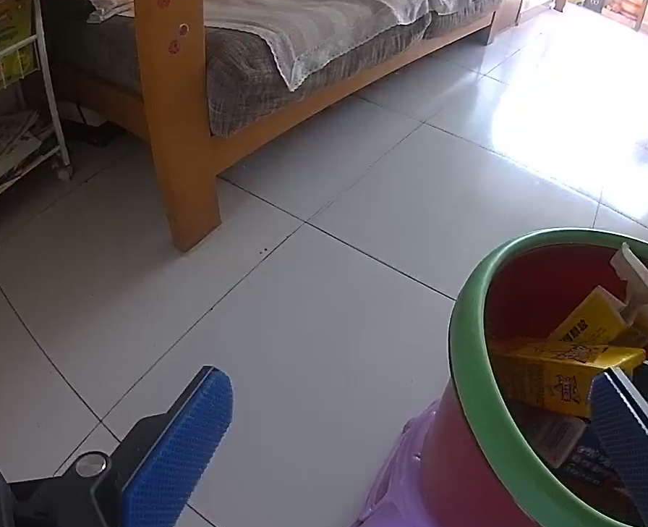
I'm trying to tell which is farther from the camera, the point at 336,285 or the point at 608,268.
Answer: point at 336,285
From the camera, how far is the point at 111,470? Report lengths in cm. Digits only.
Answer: 7.5
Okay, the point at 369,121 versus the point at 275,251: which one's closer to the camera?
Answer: point at 275,251
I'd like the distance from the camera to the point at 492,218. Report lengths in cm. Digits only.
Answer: 100.8
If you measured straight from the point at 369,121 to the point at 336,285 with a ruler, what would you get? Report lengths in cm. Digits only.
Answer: 64.0
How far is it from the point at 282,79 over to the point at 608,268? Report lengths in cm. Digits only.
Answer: 68.4
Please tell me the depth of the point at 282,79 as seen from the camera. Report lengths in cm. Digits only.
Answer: 79.5
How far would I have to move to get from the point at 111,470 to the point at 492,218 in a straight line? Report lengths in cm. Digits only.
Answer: 104.4
